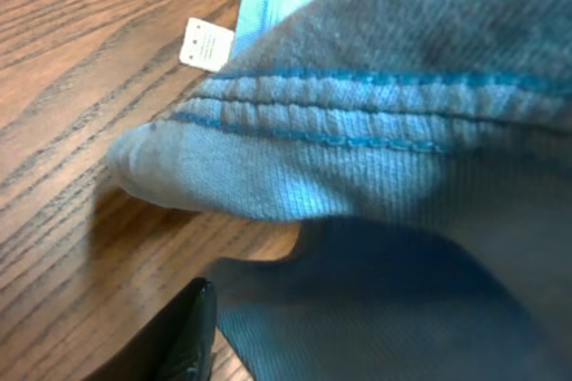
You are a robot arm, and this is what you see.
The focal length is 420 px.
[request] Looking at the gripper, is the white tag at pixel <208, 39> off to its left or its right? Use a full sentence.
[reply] Measured against the claw, the white tag at pixel <208, 39> lies left.
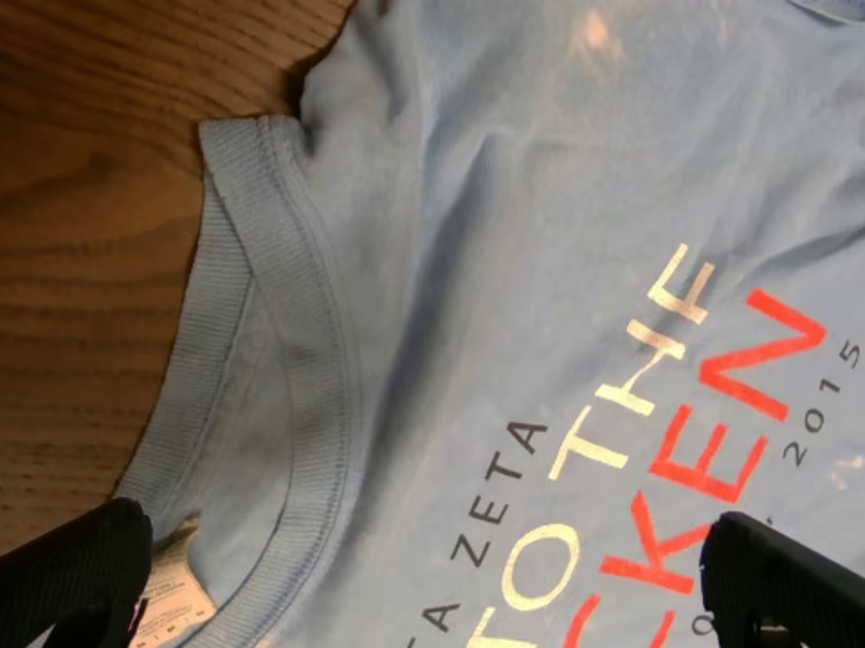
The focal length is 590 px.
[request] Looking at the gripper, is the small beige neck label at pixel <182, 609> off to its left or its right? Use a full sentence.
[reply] Measured against the claw, the small beige neck label at pixel <182, 609> lies left.
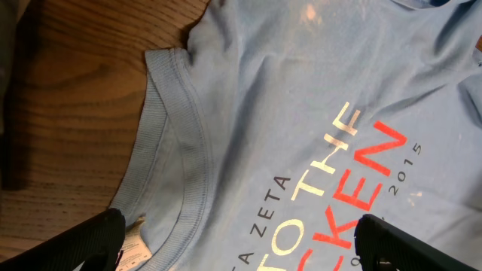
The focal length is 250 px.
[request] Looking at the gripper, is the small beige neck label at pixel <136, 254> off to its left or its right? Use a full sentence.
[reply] Measured against the claw, the small beige neck label at pixel <136, 254> lies left.
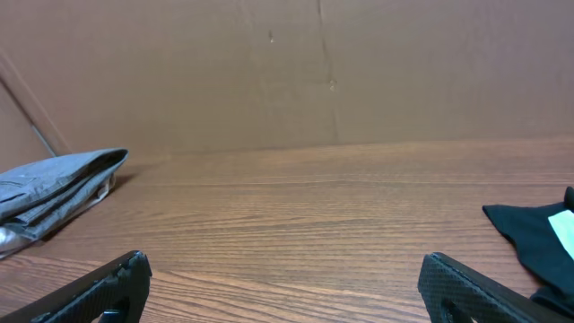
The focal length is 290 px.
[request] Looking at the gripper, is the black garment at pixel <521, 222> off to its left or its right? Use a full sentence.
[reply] Measured against the claw, the black garment at pixel <521, 222> lies right.
